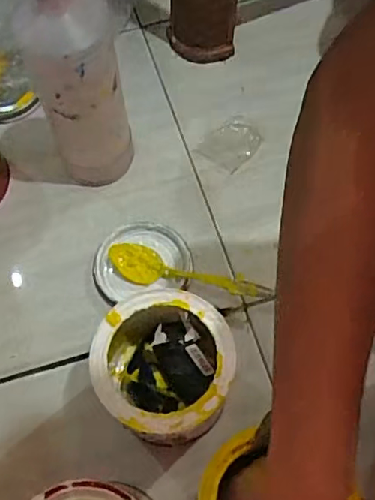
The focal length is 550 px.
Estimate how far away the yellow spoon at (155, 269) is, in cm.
57.8
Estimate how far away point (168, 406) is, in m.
0.43
